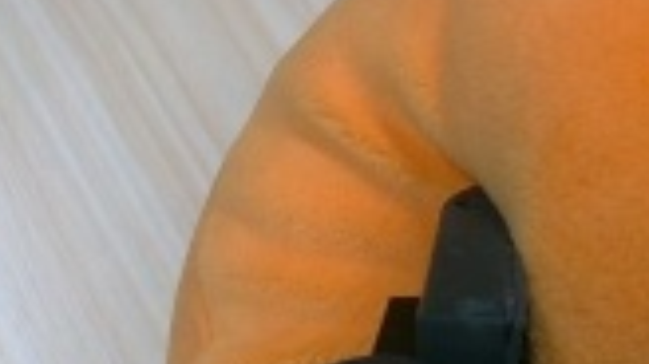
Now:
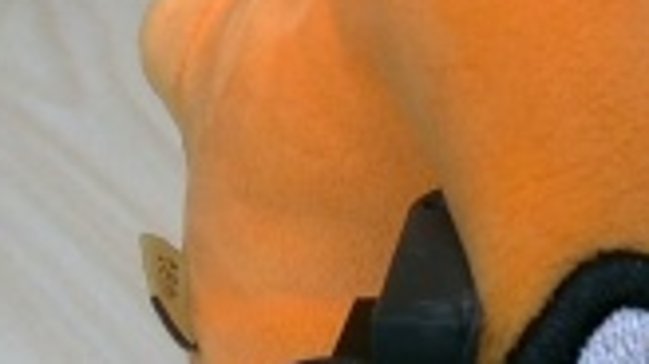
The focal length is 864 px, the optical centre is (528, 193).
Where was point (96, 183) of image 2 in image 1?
out of view
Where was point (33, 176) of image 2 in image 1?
out of view
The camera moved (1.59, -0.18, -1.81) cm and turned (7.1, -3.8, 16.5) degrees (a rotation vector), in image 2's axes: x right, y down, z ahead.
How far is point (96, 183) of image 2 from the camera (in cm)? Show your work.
Match in image 1: out of view, so can't triangulate
Depth ≈ 28.3 cm
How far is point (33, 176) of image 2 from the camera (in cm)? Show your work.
Match in image 1: out of view, so can't triangulate
Depth ≈ 28.7 cm
